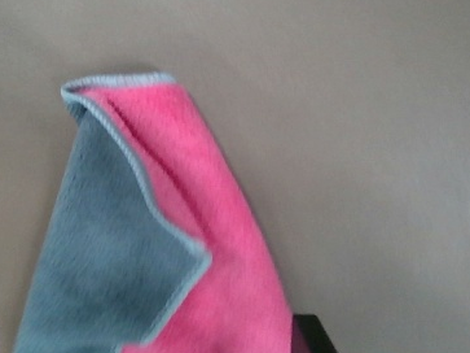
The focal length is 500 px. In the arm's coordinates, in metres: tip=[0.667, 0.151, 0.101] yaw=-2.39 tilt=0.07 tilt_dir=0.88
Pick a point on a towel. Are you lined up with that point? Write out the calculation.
Towel: at (154, 280)
Going straight down, the gripper lands at: (169, 241)
Gap right in the picture ≈ -0.008 m
Gap up in the picture ≈ -0.020 m
Picture right, in the arm's axes = (cos(yaw), sin(yaw)) = (cos(-2.39), sin(-2.39)) = (-0.731, -0.683)
Picture up, in the arm's axes = (-sin(yaw), cos(yaw)) = (0.683, -0.731)
Move = gap right * picture right + gap up * picture up = -0.008 * (-0.731, -0.683) + (-0.020) * (0.683, -0.731) = (-0.008, 0.020) m
New position = tip + move = (0.667, 0.151) + (-0.008, 0.020) = (0.659, 0.171) m
Length of the move = sqrt((-0.008)^2 + 0.020^2) = 0.022 m
Lined up (within 0.02 m)? 0.022 >= 0.02, so no
